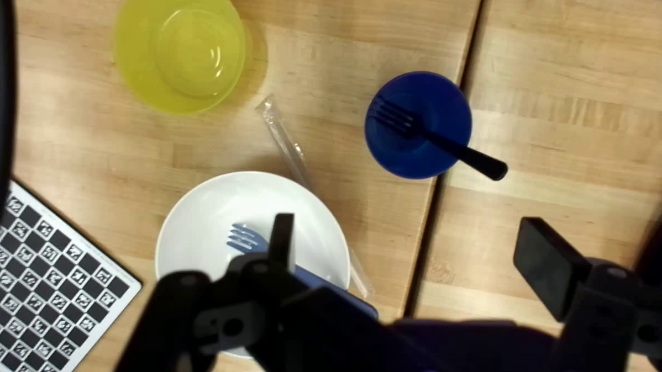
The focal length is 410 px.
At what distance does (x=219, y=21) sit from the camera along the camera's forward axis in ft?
1.298

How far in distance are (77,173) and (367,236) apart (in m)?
0.313

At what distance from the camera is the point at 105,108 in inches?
16.41

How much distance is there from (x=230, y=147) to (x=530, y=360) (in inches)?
14.66

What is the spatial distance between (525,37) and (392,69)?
0.128 metres

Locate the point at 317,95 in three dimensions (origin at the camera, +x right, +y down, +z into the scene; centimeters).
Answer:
(-1.3, -9.0, 40.5)

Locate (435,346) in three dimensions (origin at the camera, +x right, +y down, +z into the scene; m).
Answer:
(0.023, 0.035, 0.087)

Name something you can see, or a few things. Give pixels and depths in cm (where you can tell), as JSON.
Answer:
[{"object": "thin clear-wrapped stick", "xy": [283, 138]}, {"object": "blue cup", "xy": [421, 162], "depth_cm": 33.8}, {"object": "blue fork", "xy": [247, 238], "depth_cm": 41.3}, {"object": "white bowl", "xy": [200, 211], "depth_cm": 38.6}, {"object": "yellow bowl", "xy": [179, 51], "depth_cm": 40.3}, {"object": "black fork", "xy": [471, 157], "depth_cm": 29.7}]

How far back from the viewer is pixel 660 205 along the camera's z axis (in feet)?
1.322

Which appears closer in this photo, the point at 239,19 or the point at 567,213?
the point at 239,19

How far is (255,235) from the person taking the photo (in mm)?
410

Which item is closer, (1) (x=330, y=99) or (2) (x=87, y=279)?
(1) (x=330, y=99)

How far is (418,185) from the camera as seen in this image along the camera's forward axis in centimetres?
41.5

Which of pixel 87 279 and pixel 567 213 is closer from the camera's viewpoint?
pixel 567 213

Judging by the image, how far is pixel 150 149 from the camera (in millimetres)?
423

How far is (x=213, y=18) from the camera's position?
39.5cm

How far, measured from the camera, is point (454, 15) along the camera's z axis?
385mm

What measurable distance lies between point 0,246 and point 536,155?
0.575 m
